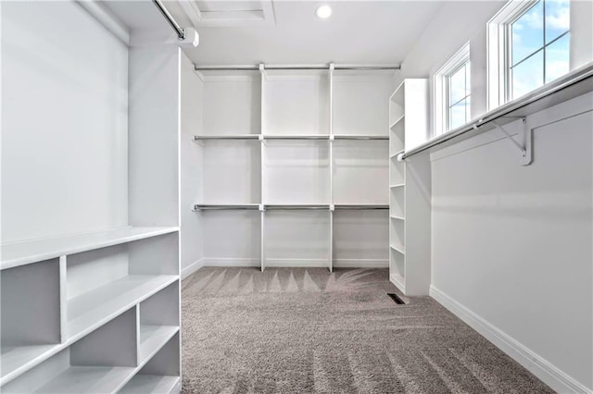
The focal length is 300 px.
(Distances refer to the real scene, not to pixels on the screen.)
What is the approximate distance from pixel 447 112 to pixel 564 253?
1.68 metres

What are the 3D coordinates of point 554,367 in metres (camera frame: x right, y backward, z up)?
(1.19, -1.37, -0.79)

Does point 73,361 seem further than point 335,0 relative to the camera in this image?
No

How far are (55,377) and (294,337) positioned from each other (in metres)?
1.21

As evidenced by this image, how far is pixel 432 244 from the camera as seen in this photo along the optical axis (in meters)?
2.65

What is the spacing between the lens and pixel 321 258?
3.84m

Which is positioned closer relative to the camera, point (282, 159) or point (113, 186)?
point (113, 186)

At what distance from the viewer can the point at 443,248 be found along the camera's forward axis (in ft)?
8.04

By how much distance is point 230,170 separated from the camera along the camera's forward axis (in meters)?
3.88

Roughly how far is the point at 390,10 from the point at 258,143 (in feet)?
6.72

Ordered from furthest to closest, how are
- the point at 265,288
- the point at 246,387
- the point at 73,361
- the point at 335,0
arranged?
the point at 265,288
the point at 335,0
the point at 246,387
the point at 73,361

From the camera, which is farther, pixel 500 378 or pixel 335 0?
pixel 335 0

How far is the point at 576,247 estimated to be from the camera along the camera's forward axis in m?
1.26

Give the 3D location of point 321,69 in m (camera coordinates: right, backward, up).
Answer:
(0.30, -3.63, 1.56)

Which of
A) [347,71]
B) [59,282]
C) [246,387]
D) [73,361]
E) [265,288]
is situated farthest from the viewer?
[347,71]

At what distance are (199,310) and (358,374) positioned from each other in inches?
54.1

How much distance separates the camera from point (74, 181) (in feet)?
3.78

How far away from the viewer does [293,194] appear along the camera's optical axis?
3836 millimetres

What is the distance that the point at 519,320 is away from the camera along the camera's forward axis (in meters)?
1.60

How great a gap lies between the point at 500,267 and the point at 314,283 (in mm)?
1772

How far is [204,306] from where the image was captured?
2.44 m

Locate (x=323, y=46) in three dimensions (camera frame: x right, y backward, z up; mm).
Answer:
(292, -3170, 1608)

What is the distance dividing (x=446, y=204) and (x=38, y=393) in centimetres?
256
